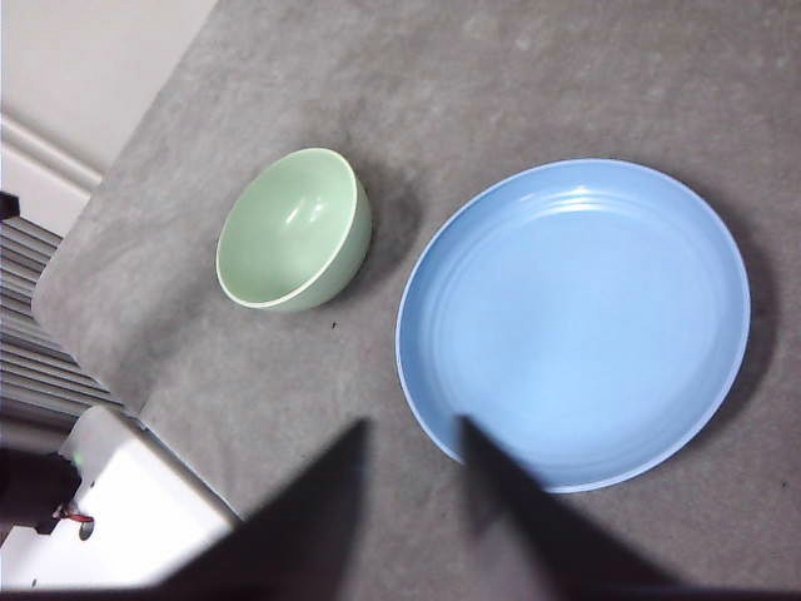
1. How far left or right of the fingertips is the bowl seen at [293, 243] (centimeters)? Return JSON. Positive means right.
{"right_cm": -10.2}
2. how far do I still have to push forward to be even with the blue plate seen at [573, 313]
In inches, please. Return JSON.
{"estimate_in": 8.0}
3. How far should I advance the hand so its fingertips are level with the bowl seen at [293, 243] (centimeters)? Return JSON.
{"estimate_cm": 37.1}
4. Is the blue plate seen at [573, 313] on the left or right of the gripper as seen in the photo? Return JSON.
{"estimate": "right"}
